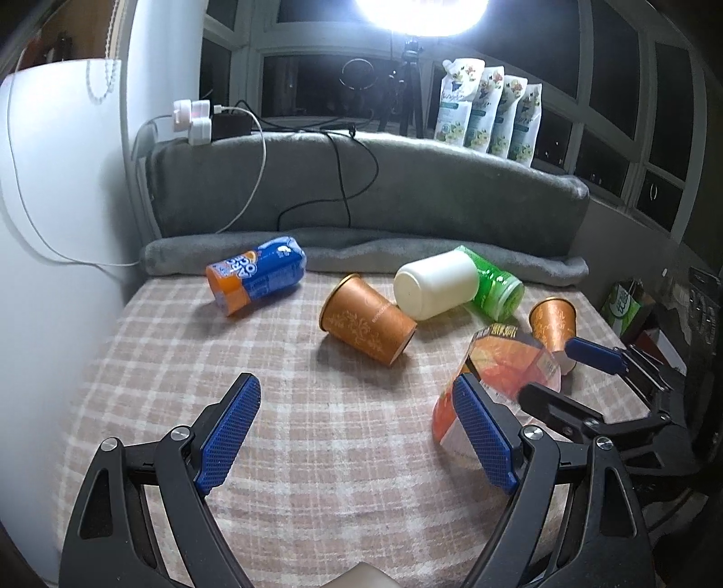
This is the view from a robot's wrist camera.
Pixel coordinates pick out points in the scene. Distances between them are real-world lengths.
How long would a straight line from pixel (405, 370) to pixel (261, 294) be?
=> 18.9 centimetres.
How far do you reckon pixel (245, 444) is from pixel (504, 371)?
=> 20.6 centimetres.
What is the distance between the camera and pixel (504, 371)?
=> 15.7 centimetres.
Pixel (261, 294) is how far from the camera?
=> 32.5 centimetres.
Less than 40 centimetres from the camera: is that where pixel (245, 444) is?
=> Yes.
Pixel (369, 259) and pixel (187, 467): which of them is farther from the lens?
=> Pixel (369, 259).
Distance of pixel (369, 259) relative to pixel (353, 190)?
=> 10.4 centimetres.
